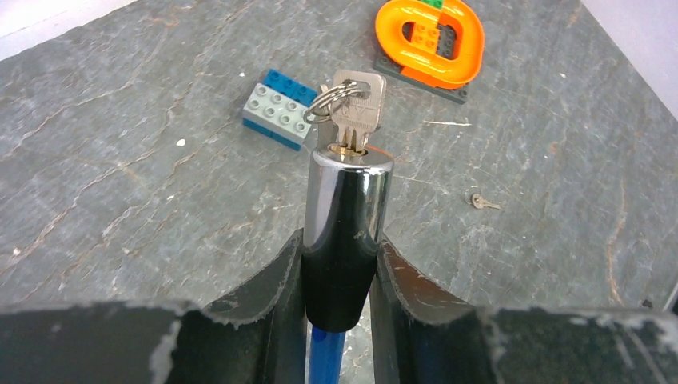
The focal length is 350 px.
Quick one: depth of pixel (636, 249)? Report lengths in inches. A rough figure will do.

19in.

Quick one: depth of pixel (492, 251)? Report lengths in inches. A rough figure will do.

16in.

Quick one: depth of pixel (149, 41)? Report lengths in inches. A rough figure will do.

14in.

